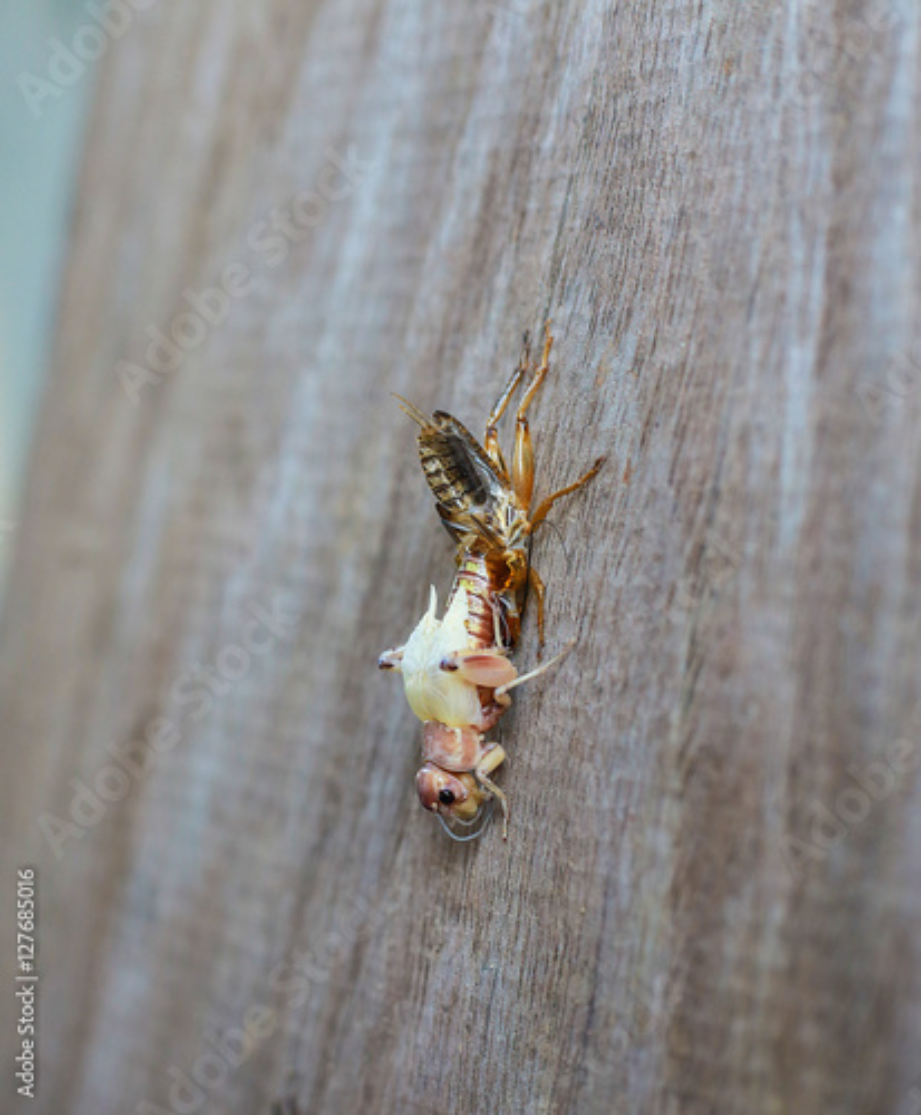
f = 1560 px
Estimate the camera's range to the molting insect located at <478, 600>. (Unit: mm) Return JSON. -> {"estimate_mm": 126}
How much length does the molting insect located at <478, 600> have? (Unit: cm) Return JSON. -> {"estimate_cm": 4.0}
